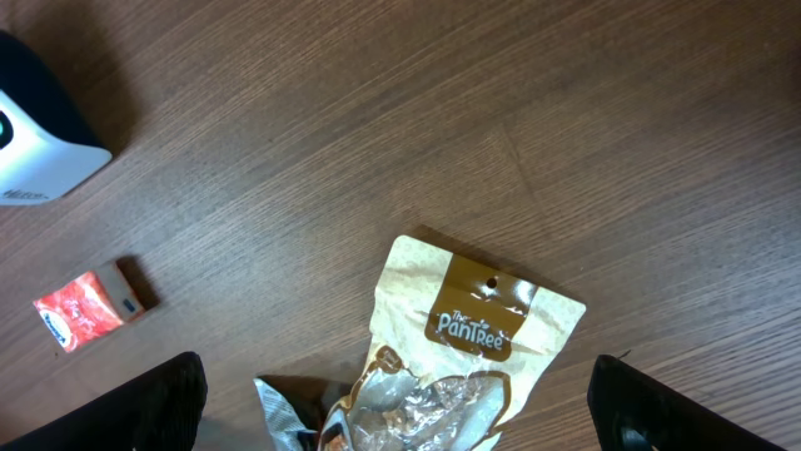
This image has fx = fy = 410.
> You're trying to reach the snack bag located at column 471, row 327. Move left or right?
Right
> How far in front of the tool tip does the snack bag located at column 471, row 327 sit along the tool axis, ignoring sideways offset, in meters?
~0.165m
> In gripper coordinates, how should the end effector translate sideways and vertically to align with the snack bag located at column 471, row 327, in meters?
0.053m right, then 0.119m down
